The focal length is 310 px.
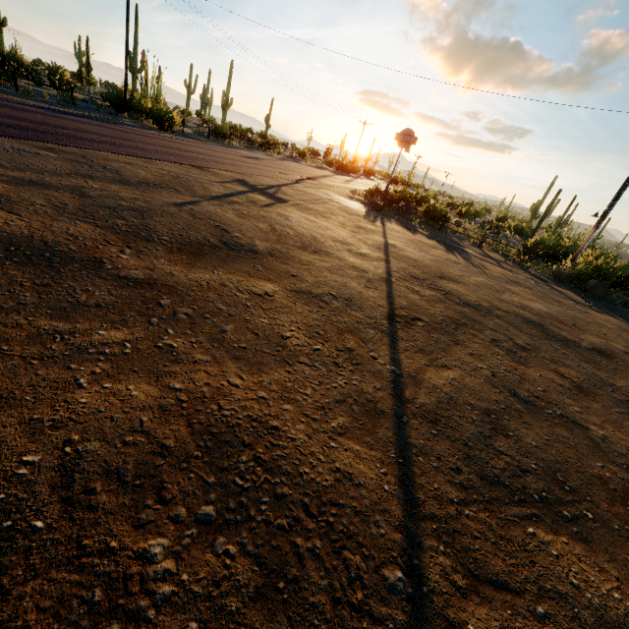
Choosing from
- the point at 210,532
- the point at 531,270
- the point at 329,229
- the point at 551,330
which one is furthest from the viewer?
the point at 531,270

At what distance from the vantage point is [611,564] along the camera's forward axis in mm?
2777

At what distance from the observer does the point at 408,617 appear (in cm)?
199

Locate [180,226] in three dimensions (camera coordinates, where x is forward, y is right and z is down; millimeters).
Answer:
(6312, -2693, -1766)

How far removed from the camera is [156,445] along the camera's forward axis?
7.95 feet

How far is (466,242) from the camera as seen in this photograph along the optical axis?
1911 cm

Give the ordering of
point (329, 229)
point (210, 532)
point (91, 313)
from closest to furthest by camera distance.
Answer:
point (210, 532) < point (91, 313) < point (329, 229)

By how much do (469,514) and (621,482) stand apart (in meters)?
2.58

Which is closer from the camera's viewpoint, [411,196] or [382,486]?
[382,486]

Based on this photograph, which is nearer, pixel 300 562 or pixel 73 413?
pixel 300 562

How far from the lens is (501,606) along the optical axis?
7.25 feet

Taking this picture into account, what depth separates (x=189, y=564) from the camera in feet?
6.18

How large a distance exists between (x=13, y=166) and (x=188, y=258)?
4.41 meters

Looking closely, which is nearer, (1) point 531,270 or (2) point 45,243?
(2) point 45,243

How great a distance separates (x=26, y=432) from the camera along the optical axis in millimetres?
2215

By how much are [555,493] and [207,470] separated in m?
3.53

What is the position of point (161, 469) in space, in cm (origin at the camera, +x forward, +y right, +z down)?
(229, -111, 113)

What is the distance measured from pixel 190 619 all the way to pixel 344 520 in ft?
3.72

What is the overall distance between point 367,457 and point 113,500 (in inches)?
79.8

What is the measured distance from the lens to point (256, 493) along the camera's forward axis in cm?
234

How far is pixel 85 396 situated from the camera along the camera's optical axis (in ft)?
8.53

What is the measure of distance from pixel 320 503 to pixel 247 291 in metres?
3.37

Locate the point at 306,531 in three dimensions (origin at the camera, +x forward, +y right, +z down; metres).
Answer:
(2.24, -0.06, 1.54)
